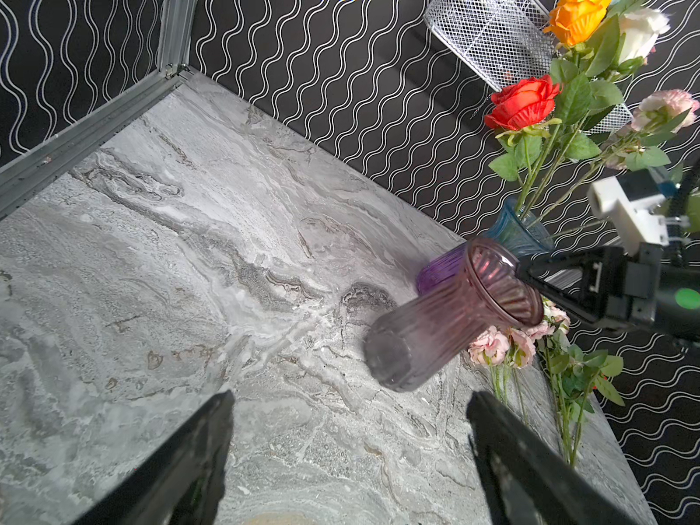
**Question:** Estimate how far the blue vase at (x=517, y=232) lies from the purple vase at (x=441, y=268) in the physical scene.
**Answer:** My estimate is 6.1 inches.

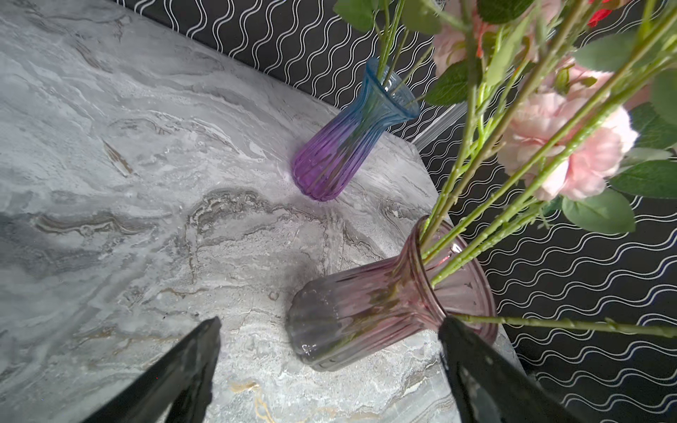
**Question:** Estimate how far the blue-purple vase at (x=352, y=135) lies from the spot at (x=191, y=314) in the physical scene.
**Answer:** My estimate is 11.6 inches.

